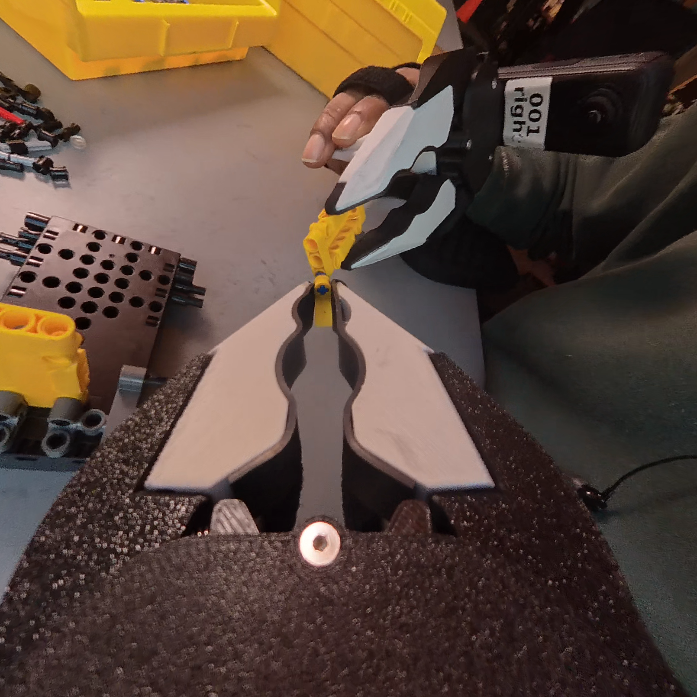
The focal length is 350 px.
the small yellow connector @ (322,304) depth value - 14.8cm.
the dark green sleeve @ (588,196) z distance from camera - 33.9cm.
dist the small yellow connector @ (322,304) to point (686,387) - 20.0cm.
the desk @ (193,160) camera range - 23.9cm.
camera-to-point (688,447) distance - 19.2cm.
